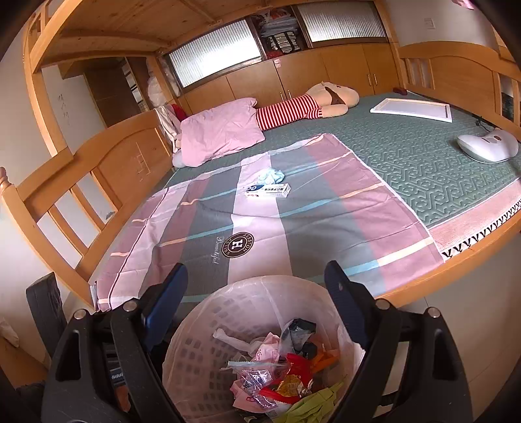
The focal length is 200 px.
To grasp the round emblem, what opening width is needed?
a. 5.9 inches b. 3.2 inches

b

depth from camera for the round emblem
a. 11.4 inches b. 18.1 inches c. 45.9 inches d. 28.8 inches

b

